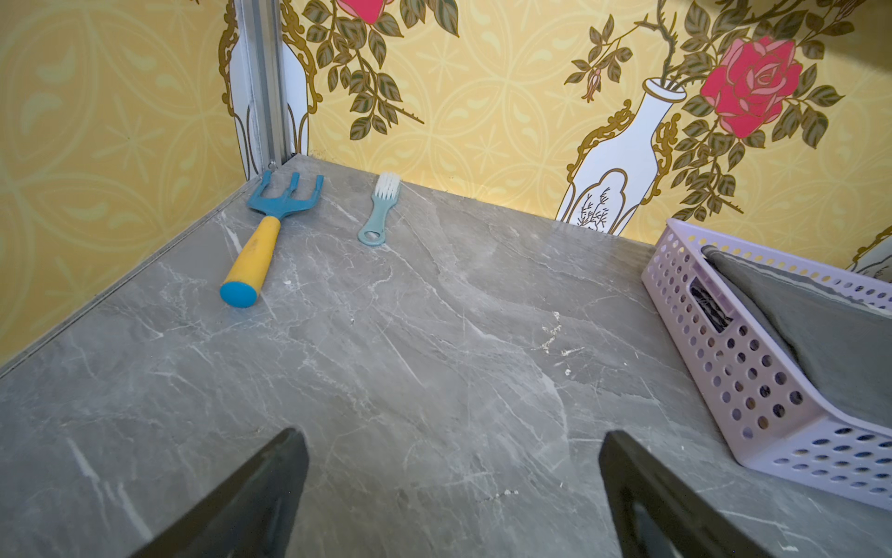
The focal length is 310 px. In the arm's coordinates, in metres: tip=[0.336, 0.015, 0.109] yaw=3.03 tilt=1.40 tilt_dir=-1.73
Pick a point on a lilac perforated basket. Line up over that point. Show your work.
Lilac perforated basket: pixel (791, 436)
Spot straight below the gripper: (402, 554)
Offset right in the image: about 0.248 m
Offset up in the image: about 0.056 m
Image right, in the arm's axes = (cos(yaw), sin(yaw)) = (cos(3.03), sin(3.03)) = (-0.994, 0.111)
Image up, in the arm's axes = (-sin(yaw), cos(yaw)) = (-0.111, -0.994)
Move = offset right * image right + offset up * image up = 0.248 * (-0.994, 0.111) + 0.056 * (-0.111, -0.994) = (-0.253, -0.028) m
Goal = tip + move = (0.336, 0.015) + (-0.253, -0.028) = (0.083, -0.013) m
Distance to move = sqrt((-0.253)^2 + (-0.028)^2) = 0.255 m
Lined up before moving (within 0.02 m)? 0.255 >= 0.02, so no
